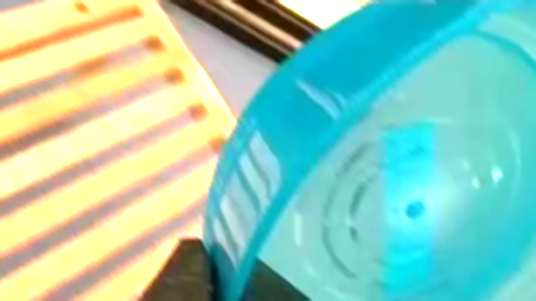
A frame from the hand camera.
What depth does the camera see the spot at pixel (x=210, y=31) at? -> 64.6 centimetres
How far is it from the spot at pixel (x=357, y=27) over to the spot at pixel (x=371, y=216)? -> 5.7 centimetres
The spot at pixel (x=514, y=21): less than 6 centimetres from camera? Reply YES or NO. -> NO
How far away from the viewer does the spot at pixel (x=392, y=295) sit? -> 15.4 centimetres
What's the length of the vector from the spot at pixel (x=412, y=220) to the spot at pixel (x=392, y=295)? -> 2.0 centimetres
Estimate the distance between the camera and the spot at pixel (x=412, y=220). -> 15.0 centimetres
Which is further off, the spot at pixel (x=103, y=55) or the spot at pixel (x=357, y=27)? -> The spot at pixel (x=103, y=55)
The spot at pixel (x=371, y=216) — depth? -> 14.6 centimetres
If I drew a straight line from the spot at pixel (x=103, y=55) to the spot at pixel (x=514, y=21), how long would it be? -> 27.0 centimetres
